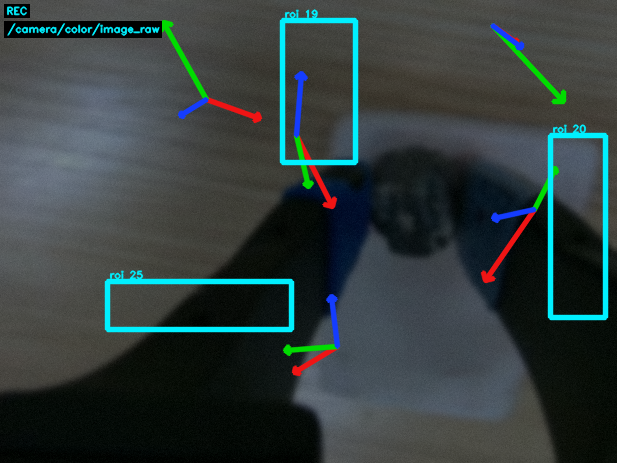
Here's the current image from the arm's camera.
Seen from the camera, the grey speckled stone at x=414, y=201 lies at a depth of 5 inches.
